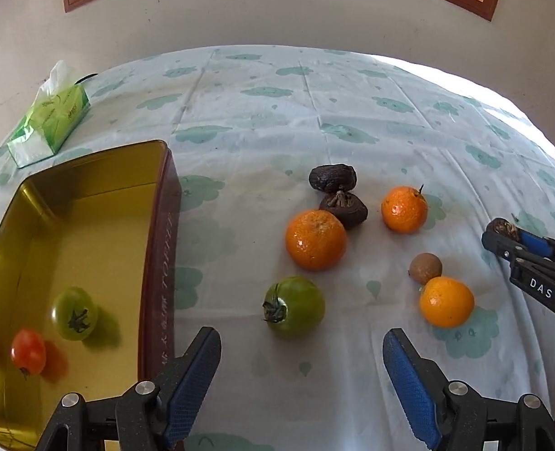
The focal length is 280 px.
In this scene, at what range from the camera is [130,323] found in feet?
0.542

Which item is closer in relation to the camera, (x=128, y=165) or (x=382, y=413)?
(x=382, y=413)

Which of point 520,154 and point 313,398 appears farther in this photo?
point 520,154

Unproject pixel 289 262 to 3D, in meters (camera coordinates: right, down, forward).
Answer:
(0.009, 0.026, 0.198)

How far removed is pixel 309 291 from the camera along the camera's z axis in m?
0.153

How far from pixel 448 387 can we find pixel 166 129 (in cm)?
34.5

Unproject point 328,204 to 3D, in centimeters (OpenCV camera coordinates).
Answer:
(3.9, -1.6, 21.1)

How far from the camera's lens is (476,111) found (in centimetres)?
41.7

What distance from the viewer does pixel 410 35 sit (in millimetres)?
742

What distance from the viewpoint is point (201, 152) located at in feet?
0.900

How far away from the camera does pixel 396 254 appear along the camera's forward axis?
0.670ft

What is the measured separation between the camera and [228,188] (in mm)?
243

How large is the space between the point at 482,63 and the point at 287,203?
3.881ft

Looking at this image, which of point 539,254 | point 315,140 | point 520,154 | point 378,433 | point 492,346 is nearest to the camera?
point 378,433

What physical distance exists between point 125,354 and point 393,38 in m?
1.088

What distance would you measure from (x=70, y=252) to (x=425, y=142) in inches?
16.12

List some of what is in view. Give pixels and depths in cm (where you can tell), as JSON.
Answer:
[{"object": "small brown fruit", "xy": [424, 267], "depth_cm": 17.7}, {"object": "green tomato", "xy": [73, 312], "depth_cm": 13.8}, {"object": "green tissue pack", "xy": [52, 118]}, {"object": "round table", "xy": [345, 100], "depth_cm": 36.2}, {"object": "gold tin", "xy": [87, 203], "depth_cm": 23.1}, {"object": "red tomato", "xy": [29, 352]}]

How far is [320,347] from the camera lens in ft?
0.524
